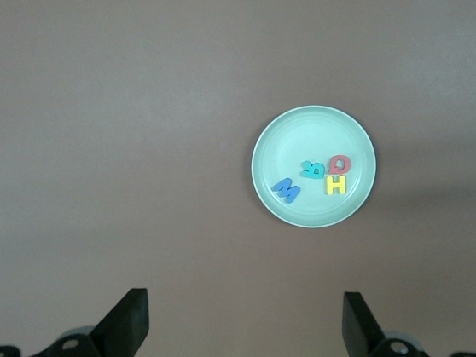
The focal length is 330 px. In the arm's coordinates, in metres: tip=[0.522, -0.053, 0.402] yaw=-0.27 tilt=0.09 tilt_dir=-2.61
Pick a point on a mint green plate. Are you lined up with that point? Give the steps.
Mint green plate: at (309, 133)
Where the gripper would land: (275, 184)
Offset right in the picture: about 0.056 m
Offset up in the picture: about 0.084 m
Picture right, in the arm's axes = (cos(yaw), sin(yaw)) = (cos(-0.27), sin(-0.27)) = (0.964, -0.267)
Picture up, in the arm's axes = (-sin(yaw), cos(yaw)) = (0.267, 0.964)
Move = offset right * picture right + offset up * picture up = 0.056 * (0.964, -0.267) + 0.084 * (0.267, 0.964) = (0.076, 0.066) m
New position = tip + move = (0.522, -0.053) + (0.076, 0.066) = (0.598, 0.013) m
Length of the move = sqrt(0.076^2 + 0.066^2) = 0.101 m
Lined up (within 0.02 m)? 0.101 >= 0.02, so no
